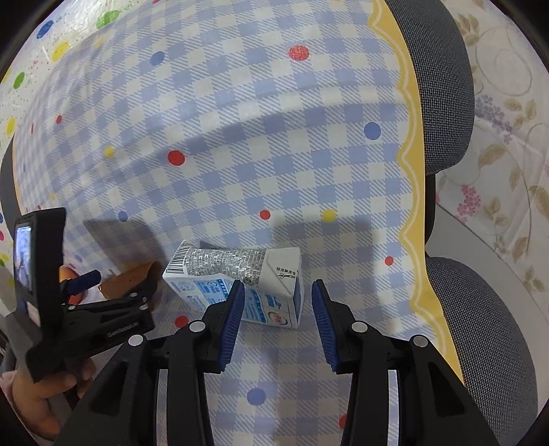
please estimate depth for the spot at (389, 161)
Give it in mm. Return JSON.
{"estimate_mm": 150}

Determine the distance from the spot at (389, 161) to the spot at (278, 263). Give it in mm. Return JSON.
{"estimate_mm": 122}

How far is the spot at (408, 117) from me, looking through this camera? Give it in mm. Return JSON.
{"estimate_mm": 129}

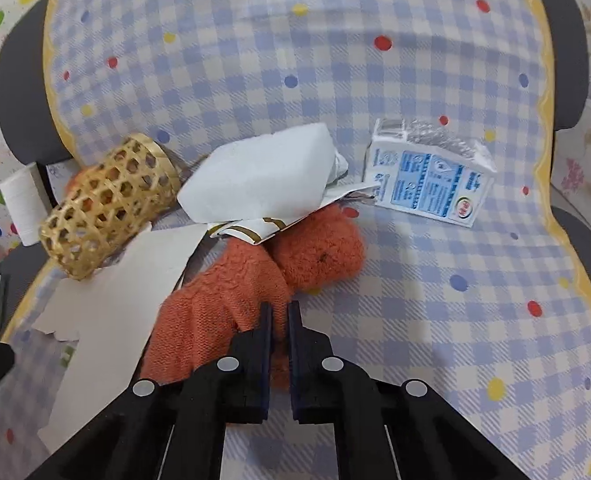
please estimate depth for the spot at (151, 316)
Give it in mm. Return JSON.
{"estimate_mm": 156}

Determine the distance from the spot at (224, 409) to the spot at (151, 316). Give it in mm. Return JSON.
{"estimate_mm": 117}

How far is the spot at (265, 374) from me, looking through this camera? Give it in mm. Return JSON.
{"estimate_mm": 79}

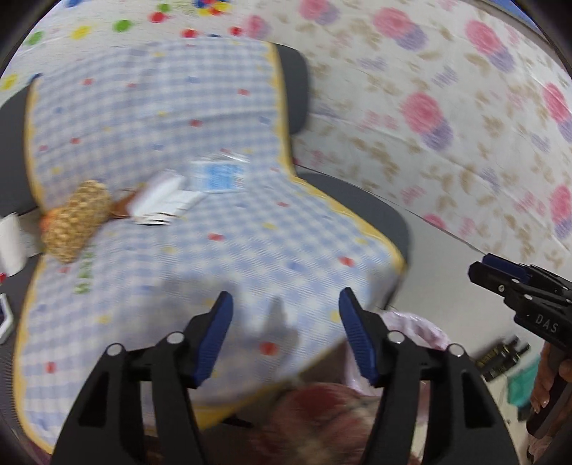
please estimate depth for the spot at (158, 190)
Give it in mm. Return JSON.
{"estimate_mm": 337}

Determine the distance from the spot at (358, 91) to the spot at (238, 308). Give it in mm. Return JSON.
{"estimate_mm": 598}

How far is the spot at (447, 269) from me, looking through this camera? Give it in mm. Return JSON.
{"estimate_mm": 535}

